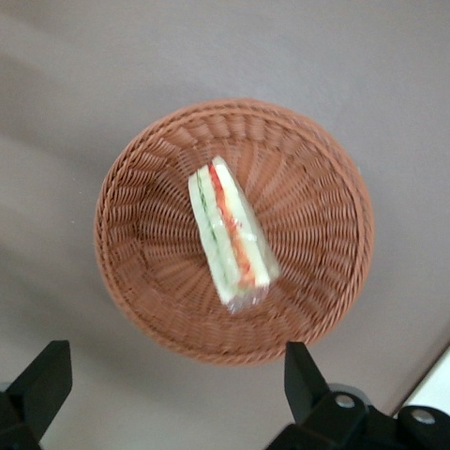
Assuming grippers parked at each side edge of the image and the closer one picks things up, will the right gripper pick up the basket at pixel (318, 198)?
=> yes
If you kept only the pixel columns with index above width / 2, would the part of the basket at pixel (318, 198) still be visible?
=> yes
